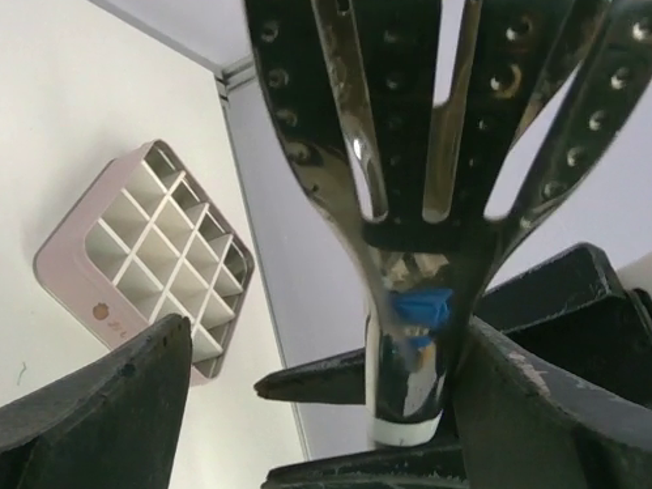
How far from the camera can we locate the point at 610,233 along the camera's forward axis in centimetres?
65.7

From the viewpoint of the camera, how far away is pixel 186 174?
0.58m

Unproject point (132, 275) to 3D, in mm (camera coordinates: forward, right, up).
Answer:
(482, -166, -26)

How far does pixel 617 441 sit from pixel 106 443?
7.3 centimetres

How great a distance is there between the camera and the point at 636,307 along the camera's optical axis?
0.18 metres

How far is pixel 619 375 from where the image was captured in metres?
0.17

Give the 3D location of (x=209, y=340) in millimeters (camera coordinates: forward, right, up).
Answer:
(529, -109, -90)

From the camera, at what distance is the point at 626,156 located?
656 mm

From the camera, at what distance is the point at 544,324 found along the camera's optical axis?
0.18 metres

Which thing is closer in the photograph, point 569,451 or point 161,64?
point 569,451

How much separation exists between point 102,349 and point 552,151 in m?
0.47

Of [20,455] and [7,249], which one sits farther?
[7,249]

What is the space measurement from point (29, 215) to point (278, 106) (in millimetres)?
451

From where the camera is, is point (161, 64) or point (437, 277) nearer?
point (437, 277)

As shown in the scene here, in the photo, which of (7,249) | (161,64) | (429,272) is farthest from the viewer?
(161,64)

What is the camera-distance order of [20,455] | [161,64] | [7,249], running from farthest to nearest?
[161,64]
[7,249]
[20,455]

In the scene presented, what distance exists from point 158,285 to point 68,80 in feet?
0.76

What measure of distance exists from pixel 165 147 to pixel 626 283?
465 millimetres

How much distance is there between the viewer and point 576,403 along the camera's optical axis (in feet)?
0.28

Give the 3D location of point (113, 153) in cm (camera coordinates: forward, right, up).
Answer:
(57.4, -21.7, 9.2)

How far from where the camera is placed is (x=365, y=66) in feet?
0.24

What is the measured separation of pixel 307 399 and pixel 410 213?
0.13m

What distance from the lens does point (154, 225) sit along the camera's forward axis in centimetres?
51.1
